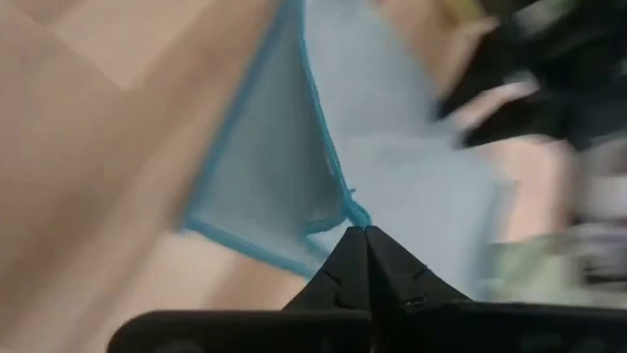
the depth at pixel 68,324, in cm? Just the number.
13.5

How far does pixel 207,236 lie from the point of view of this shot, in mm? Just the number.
174

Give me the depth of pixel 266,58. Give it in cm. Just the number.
19.9

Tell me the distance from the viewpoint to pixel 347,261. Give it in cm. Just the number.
7.8

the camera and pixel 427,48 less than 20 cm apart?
No.

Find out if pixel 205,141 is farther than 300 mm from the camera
No.

